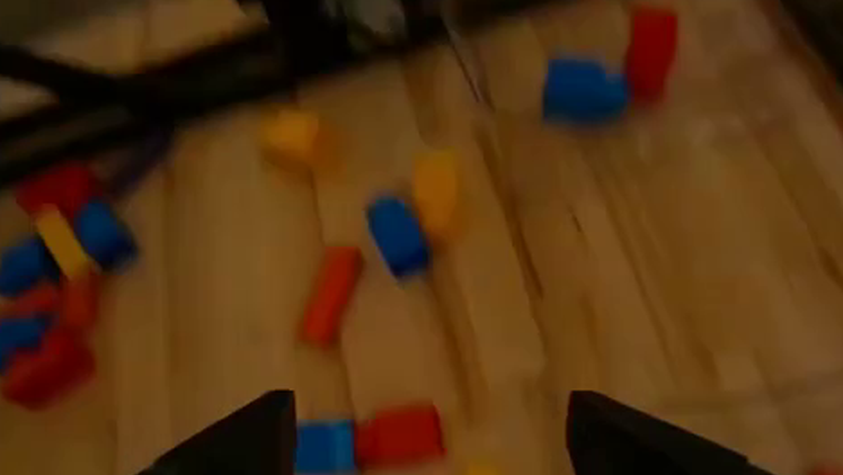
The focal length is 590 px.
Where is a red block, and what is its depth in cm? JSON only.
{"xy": [649, 60], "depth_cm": 40.4}
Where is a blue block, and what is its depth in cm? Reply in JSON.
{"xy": [398, 233], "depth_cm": 40.4}
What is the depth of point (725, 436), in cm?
34.0
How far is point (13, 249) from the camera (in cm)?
48.7
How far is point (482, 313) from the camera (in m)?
0.403
